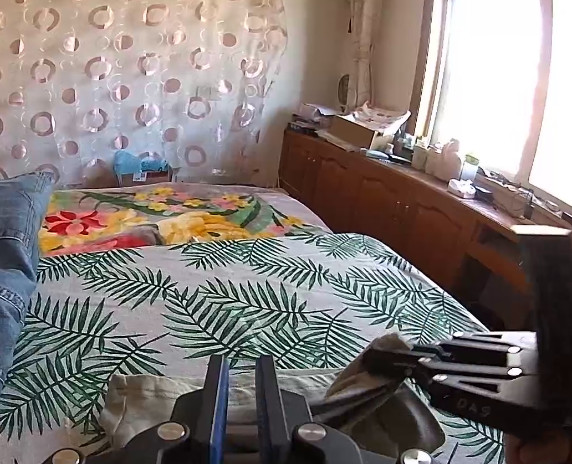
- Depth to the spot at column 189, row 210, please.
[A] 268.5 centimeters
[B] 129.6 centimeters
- B
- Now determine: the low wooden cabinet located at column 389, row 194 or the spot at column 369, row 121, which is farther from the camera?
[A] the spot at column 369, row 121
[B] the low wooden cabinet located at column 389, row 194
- A
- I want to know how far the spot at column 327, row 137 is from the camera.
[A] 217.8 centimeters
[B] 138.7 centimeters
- A
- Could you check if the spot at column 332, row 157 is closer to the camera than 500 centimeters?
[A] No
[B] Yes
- B
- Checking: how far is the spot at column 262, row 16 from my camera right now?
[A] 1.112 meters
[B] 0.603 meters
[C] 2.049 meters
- C
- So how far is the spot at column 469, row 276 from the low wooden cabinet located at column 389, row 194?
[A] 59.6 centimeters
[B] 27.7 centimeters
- A
